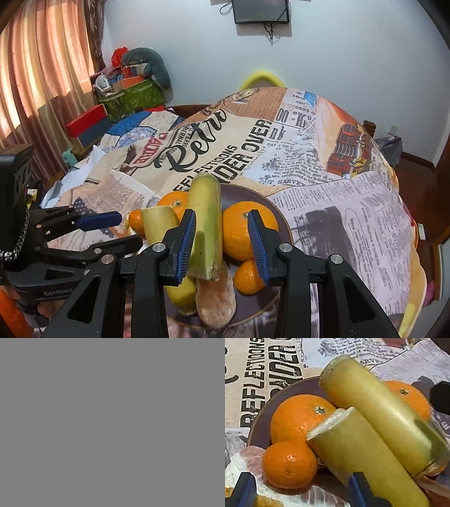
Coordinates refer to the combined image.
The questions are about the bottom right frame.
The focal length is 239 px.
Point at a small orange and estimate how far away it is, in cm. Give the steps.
Position in the image: (290, 465)
Edge pixels: (262, 465), (317, 465)
Size in pixels = 317 - 262 = 55 px
Real size ≈ 3.2 cm
Distance = focal length * real size / size in pixels = 239 * 3.2 / 55 = 13.9 cm
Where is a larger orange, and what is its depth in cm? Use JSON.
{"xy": [299, 420], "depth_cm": 16.4}
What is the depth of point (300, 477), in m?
0.134
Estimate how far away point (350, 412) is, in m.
0.133
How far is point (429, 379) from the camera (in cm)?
30.3
